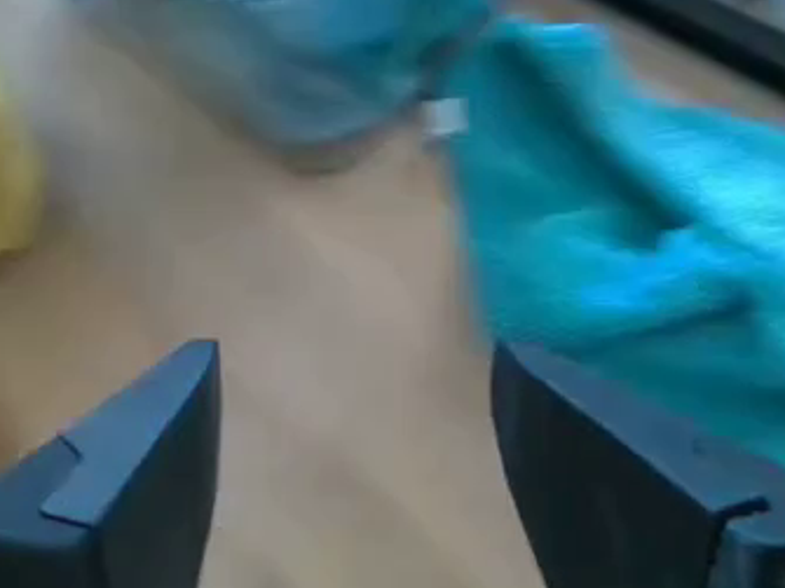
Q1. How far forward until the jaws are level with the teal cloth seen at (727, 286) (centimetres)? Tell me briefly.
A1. 11.9 cm along the approach axis.

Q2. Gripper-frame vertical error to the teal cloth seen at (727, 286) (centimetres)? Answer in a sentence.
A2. Go 4.1 cm down.

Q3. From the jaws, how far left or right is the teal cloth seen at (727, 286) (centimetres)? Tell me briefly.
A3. Should be 12.4 cm to the right.

